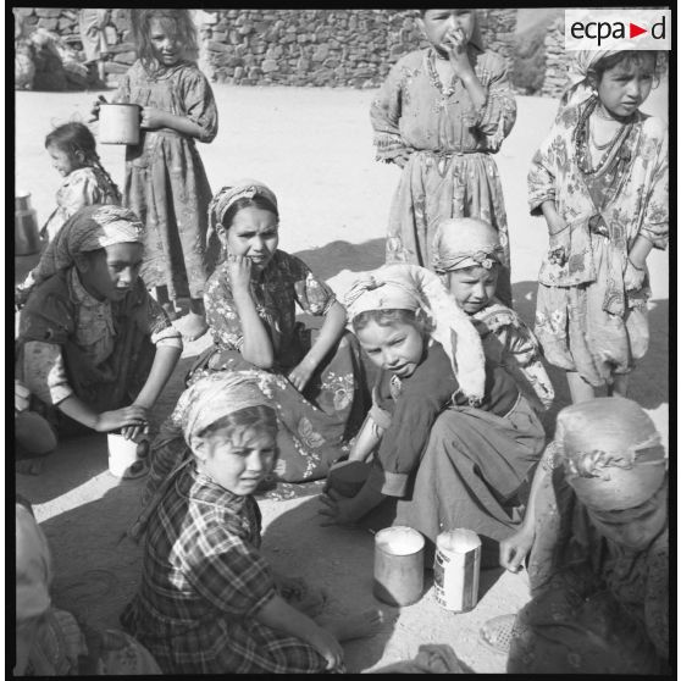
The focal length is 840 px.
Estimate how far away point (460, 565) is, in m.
2.906
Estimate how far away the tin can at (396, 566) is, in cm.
296.9
